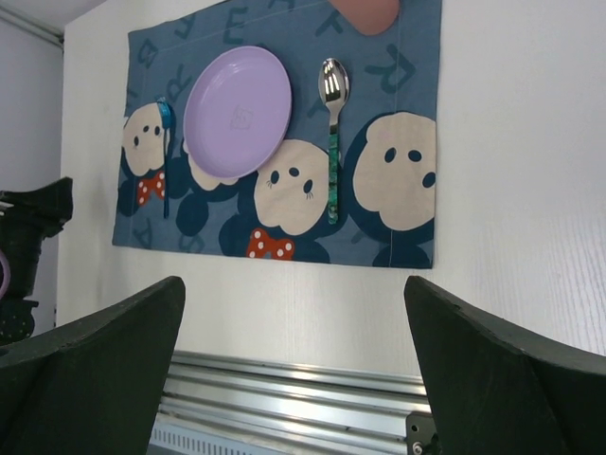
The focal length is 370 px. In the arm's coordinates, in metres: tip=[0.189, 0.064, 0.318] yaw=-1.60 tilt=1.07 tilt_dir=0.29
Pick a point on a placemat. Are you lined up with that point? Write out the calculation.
Placemat: pixel (268, 213)
Going straight down, the gripper lands at: (430, 275)
Offset right in the picture ≈ -0.221 m
Offset up in the picture ≈ 0.085 m
Picture right, in the arm's axes = (cos(yaw), sin(yaw)) = (cos(-1.60), sin(-1.60)) = (-0.029, -1.000)
Picture up, in the arm's axes = (-sin(yaw), cos(yaw)) = (1.000, -0.029)
Move = offset right * picture right + offset up * picture up = -0.221 * (-0.029, -1.000) + 0.085 * (1.000, -0.029) = (0.091, 0.219) m
New position = tip + move = (0.189, 0.064) + (0.091, 0.219) = (0.280, 0.283) m
Distance to move = sqrt(0.091^2 + 0.219^2) = 0.237 m
Lined up (within 0.02 m)? 0.237 >= 0.02, so no
